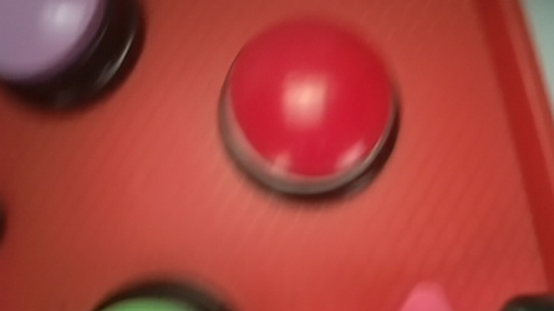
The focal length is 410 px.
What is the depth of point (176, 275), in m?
0.203
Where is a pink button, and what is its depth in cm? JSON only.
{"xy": [308, 106], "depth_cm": 17.3}
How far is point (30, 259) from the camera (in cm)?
20.0
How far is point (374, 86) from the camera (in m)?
0.179
